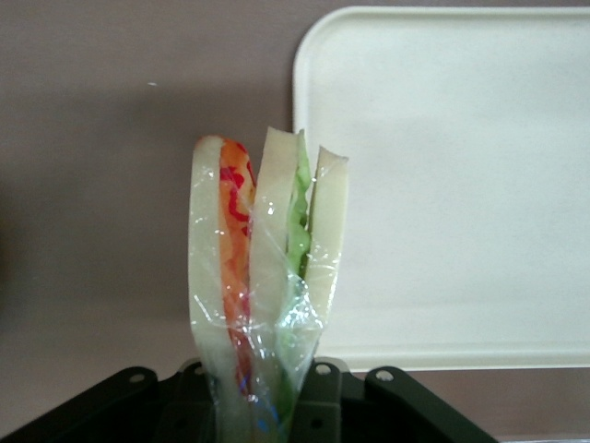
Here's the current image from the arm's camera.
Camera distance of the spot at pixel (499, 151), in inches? 9.3 in or so.
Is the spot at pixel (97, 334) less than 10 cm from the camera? no
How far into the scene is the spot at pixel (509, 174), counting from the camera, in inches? It's about 9.5 in away.
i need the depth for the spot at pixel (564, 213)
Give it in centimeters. Somewhere near 25.6 cm.
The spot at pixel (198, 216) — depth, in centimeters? It's about 10.9 cm away.
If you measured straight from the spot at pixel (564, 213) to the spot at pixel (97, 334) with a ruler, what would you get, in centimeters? That's roughly 37.5 cm.
